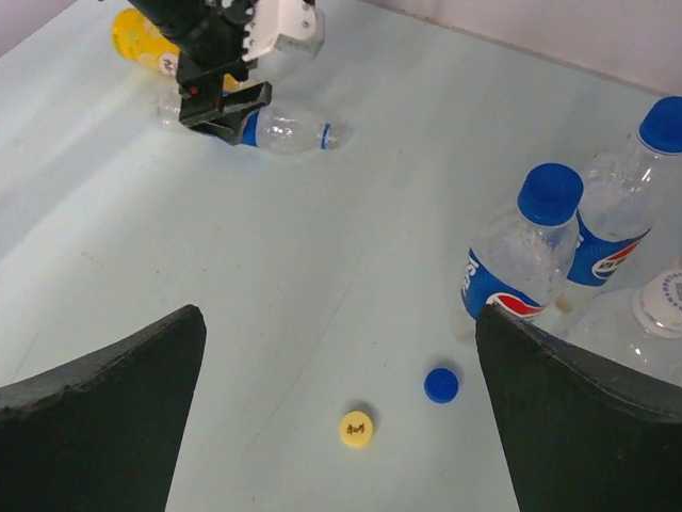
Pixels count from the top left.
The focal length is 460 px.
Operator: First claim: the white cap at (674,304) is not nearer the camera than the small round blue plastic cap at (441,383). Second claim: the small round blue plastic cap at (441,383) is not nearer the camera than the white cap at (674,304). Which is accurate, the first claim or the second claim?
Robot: the second claim
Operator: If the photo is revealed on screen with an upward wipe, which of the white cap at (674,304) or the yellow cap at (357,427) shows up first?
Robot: the yellow cap
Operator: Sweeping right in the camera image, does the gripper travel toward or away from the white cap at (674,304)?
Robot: toward
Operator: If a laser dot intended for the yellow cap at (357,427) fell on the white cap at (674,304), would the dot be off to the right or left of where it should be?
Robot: right
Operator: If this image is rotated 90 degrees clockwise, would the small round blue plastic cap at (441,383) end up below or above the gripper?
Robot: below
